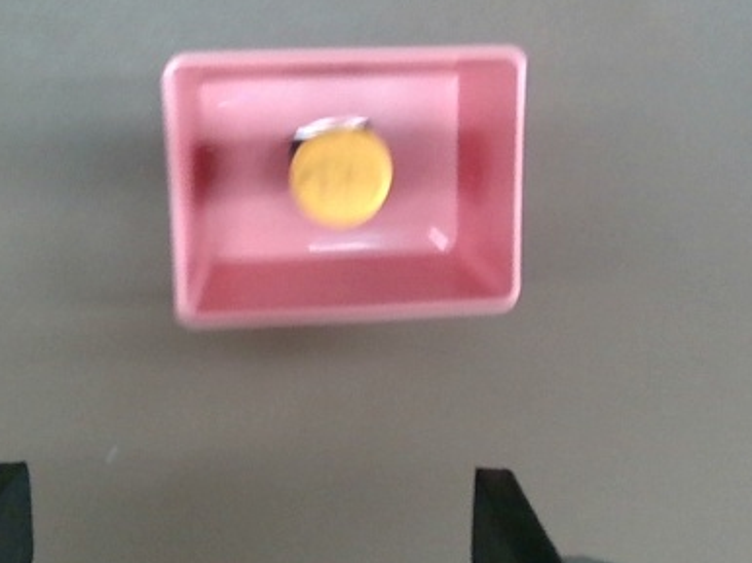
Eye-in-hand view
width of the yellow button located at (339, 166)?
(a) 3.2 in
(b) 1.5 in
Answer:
b
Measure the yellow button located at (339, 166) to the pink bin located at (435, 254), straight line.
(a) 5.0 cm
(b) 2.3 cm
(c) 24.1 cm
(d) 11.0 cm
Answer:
d
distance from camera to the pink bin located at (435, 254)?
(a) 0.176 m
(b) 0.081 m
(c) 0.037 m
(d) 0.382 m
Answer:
d
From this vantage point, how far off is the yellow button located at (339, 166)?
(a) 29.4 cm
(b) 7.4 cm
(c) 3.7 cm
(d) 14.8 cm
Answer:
a
